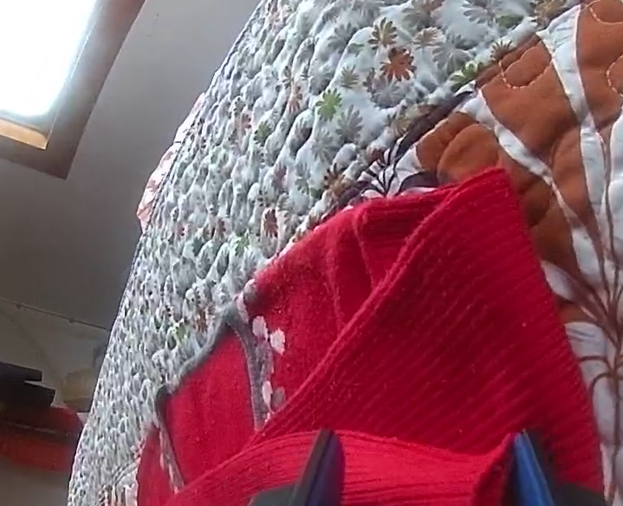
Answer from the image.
Does the spot at pixel (353, 308) lie farther from the camera than the spot at pixel (43, 503)?
[A] No
[B] Yes
A
What's the distance to the spot at pixel (170, 9) from the camera position?
[A] 0.6 m
[B] 2.8 m
[C] 1.7 m
[D] 1.0 m
C
The spot at pixel (439, 35) vs the spot at pixel (75, 348): is the first one farther from the camera?
[A] Yes
[B] No
B
Okay, the spot at pixel (616, 413) versus the spot at pixel (55, 385): which one's closer to the camera?
[A] the spot at pixel (55, 385)
[B] the spot at pixel (616, 413)
B
Determine the distance from the spot at pixel (170, 9) to the spot at pixel (439, 35).
[A] 0.9 m
[B] 1.8 m
[C] 3.7 m
[D] 0.5 m
B
